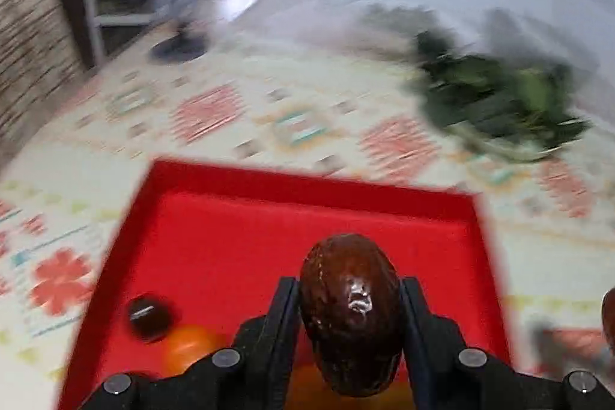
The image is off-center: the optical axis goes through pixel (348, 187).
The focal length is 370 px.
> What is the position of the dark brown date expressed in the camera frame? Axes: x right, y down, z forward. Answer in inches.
(0.0, 1.3, 3.8)
